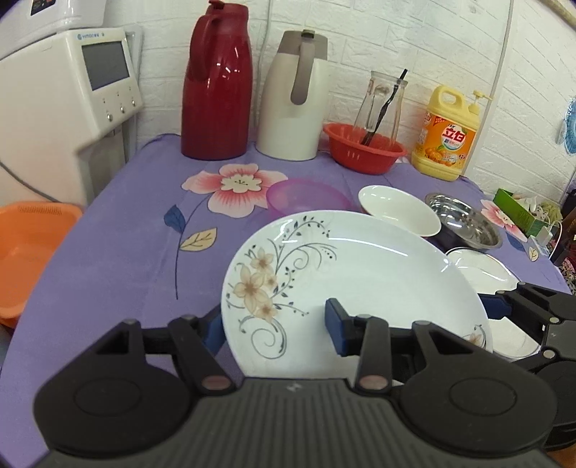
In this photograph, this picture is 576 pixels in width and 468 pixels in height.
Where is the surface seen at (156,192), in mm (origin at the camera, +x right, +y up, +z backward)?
(-200, 66, -339)

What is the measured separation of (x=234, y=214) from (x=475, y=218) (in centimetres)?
38.2

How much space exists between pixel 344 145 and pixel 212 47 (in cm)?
30.9

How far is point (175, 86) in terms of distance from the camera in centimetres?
50.4

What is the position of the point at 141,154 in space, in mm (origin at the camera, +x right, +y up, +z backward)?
(-300, 162, -436)

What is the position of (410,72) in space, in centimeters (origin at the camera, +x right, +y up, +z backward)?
(28.6, 42.0, -53.9)

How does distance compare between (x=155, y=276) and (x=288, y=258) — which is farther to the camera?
(x=155, y=276)

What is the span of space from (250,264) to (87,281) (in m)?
0.182

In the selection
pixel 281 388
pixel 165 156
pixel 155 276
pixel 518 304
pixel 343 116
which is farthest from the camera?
pixel 343 116

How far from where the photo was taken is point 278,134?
47.7cm

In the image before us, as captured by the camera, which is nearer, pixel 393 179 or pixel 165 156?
pixel 165 156

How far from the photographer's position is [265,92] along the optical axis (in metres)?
0.454

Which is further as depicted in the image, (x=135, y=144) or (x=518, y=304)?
(x=135, y=144)

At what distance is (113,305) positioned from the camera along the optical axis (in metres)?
0.192

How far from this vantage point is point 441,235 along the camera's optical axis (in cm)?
34.3

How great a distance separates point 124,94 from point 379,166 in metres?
0.549

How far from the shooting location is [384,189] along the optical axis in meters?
0.354

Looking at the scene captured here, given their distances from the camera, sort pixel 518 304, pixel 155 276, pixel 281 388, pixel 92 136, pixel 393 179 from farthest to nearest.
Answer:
pixel 393 179 > pixel 92 136 > pixel 155 276 > pixel 518 304 > pixel 281 388

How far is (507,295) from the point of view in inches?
5.89

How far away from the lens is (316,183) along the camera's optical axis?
34.6 centimetres

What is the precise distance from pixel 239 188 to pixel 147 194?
0.446ft

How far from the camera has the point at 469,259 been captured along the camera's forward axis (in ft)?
1.008

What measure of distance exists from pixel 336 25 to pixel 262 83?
0.734 feet
